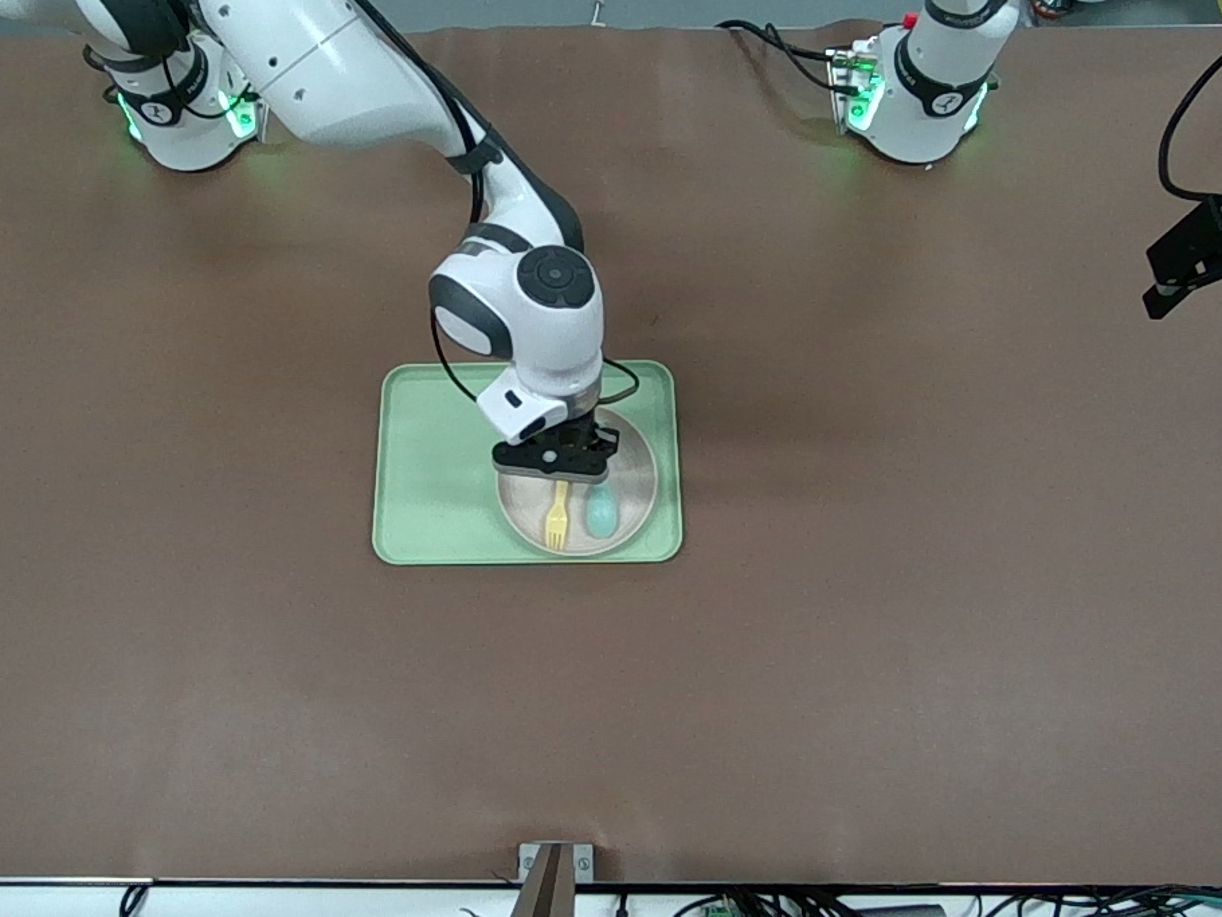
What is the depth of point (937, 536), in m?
1.088
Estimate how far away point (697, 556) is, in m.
1.086
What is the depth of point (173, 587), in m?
1.084
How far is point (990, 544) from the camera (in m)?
1.083
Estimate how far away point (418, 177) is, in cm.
128.7
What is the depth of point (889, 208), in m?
1.258
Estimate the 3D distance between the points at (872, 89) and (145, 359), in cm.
108.3
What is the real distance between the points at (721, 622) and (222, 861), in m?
0.622
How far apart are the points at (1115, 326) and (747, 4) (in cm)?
169.5
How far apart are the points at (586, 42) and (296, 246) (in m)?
0.547
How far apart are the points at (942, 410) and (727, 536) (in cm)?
33.3
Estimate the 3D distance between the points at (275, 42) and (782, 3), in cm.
217.3
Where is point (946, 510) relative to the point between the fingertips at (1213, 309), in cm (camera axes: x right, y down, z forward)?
2.0, 18.5, 46.9
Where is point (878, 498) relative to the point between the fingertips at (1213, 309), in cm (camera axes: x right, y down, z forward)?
-6.0, 17.0, 47.6
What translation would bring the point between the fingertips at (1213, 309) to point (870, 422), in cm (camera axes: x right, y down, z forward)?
-5.8, 7.4, 50.9
